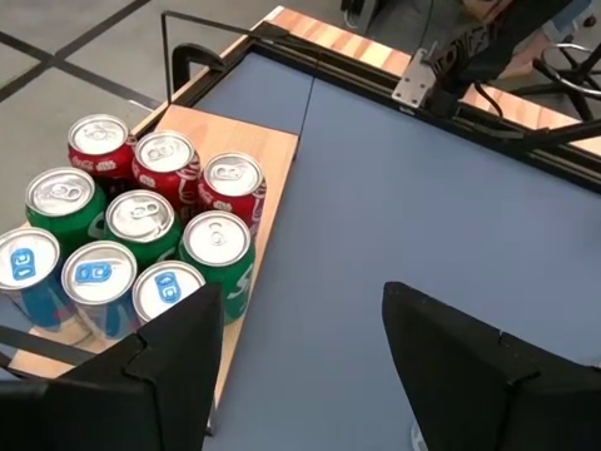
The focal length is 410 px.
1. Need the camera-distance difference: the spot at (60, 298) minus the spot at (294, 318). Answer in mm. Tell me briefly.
Estimated -192 mm.
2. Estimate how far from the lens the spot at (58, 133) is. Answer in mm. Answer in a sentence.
The spot at (58, 133) sits about 1536 mm away.
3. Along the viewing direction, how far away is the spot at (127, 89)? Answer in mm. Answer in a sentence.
I'd say 1739 mm.
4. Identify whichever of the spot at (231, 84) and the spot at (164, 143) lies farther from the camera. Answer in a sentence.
The more distant is the spot at (231, 84).
